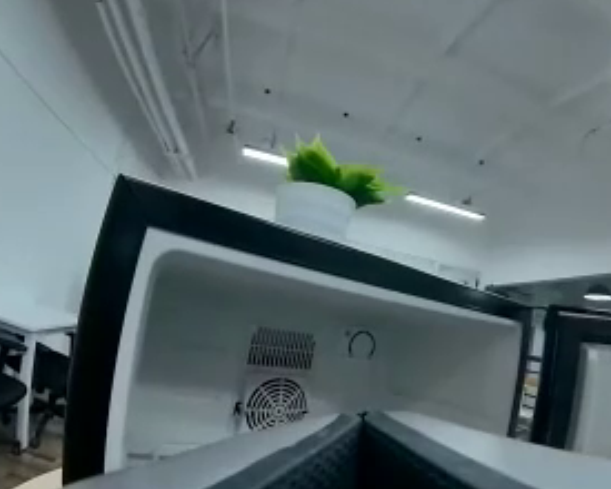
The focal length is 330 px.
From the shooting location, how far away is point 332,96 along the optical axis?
401.6 cm

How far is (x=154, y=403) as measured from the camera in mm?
337

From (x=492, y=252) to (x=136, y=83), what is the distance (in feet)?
18.39

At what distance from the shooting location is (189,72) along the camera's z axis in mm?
3361

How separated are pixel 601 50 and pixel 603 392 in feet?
11.33

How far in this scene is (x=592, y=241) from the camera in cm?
379.8

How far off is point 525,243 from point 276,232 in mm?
5797

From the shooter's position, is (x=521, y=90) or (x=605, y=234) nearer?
(x=521, y=90)

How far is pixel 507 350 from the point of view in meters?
0.33

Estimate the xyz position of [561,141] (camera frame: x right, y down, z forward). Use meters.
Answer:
(3.192, -1.357, 3.420)

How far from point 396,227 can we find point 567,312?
5243 mm

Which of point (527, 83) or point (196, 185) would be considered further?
point (196, 185)

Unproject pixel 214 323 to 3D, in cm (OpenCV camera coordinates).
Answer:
(-10.6, 9.0, 38.0)

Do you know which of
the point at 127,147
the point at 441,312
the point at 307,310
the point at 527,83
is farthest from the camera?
the point at 127,147

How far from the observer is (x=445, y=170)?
16.877 ft

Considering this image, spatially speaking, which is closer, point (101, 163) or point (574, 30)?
point (574, 30)

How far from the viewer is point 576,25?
195.4 cm

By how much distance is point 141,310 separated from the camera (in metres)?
0.17

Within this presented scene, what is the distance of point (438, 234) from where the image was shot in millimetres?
5450

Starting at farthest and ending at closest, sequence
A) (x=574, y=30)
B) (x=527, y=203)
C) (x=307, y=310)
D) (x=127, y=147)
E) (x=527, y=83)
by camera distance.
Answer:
(x=527, y=203), (x=127, y=147), (x=527, y=83), (x=574, y=30), (x=307, y=310)

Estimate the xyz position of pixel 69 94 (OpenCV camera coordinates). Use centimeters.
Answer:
(-187.0, -116.2, 230.7)

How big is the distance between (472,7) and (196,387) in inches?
127.38

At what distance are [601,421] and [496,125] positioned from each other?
436.3 cm
